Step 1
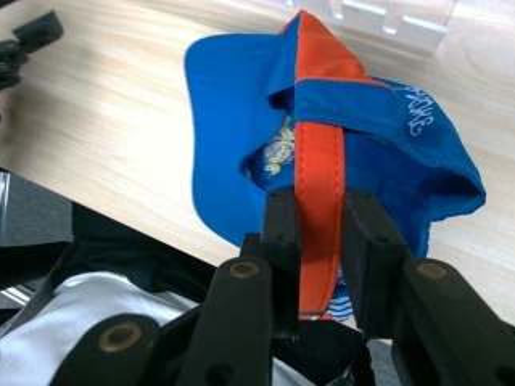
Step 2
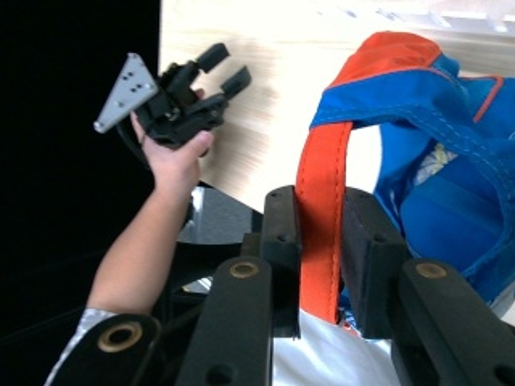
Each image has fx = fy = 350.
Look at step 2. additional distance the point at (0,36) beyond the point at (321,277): 591mm
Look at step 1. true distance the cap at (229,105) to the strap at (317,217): 219mm
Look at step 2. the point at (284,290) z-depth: 79mm
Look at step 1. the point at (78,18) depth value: 363mm
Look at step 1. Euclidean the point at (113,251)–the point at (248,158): 254mm
